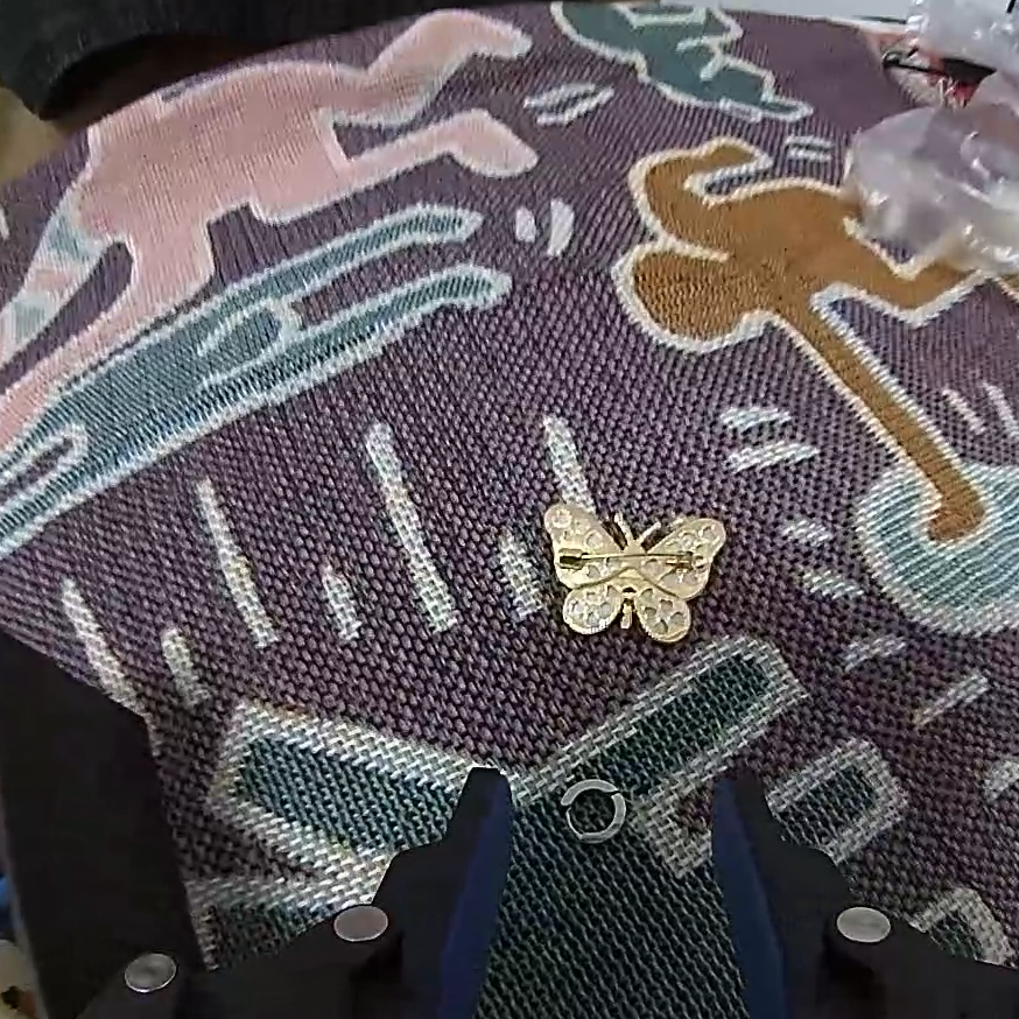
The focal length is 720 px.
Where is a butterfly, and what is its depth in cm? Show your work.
Location: (616, 577)
Edge pixels: (554, 566), (706, 582)
Span in the image = √((706 − 554)² + (582 − 566)²) = 153 px
True span ≈ 3.5 cm
Distance = focal length × true span ÷ span in the image = 720 × 3.5 ÷ 153 = 16.5 cm
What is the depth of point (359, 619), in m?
0.16
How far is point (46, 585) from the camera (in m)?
0.15
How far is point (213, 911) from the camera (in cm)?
12.5
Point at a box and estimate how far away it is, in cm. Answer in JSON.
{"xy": [85, 847], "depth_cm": 9.4}
